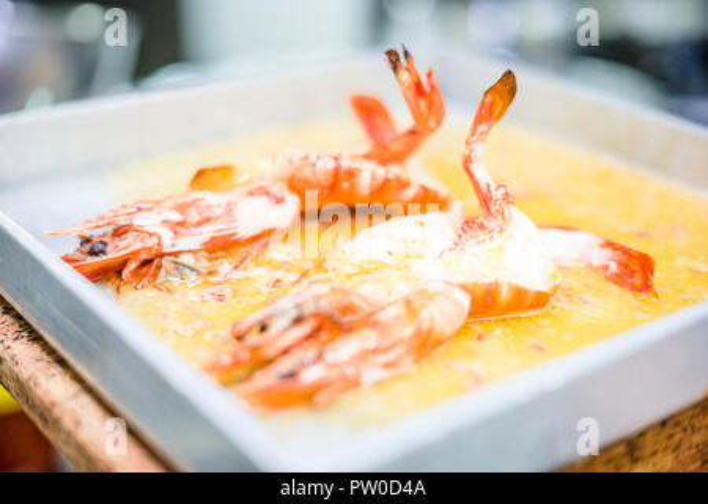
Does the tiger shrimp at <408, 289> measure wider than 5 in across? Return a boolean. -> False
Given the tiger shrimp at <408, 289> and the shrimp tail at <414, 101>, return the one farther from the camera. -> The shrimp tail.
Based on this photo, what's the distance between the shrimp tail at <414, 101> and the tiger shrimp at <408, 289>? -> ~5.2 in.
